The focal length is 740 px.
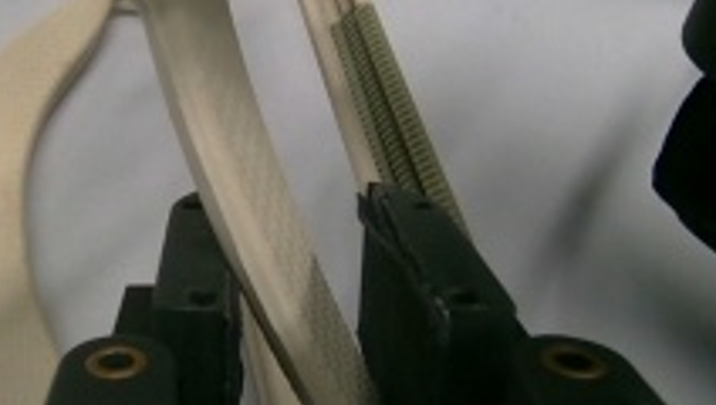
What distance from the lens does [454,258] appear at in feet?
0.286

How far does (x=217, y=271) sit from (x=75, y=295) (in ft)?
0.237

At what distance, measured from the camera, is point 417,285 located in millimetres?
84

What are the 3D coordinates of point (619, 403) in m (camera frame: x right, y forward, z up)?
(0.022, 0.069, -0.018)

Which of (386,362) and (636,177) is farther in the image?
(636,177)

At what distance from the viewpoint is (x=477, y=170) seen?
0.742 ft

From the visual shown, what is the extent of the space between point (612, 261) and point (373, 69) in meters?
0.127

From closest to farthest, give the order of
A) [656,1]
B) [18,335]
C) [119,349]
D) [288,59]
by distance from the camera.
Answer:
1. [119,349]
2. [18,335]
3. [288,59]
4. [656,1]

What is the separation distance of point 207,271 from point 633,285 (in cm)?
18.0

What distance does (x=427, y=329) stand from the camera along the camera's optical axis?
8.0 centimetres

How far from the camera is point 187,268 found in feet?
0.271

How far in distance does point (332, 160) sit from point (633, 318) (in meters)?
0.098

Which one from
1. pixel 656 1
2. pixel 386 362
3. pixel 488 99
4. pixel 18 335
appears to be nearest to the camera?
pixel 386 362

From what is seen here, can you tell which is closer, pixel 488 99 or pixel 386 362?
pixel 386 362

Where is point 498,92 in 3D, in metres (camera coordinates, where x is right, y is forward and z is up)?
(0.044, 0.253, 0.036)

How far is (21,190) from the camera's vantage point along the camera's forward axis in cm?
14.5

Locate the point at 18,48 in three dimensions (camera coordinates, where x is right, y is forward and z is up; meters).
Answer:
(-0.080, 0.163, 0.037)

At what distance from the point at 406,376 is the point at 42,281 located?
0.087m

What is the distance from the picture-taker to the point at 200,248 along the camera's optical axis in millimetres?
88

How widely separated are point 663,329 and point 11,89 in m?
0.190

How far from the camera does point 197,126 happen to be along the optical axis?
7.6 cm

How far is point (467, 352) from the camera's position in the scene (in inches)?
3.05

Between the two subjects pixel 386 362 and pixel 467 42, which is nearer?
pixel 386 362
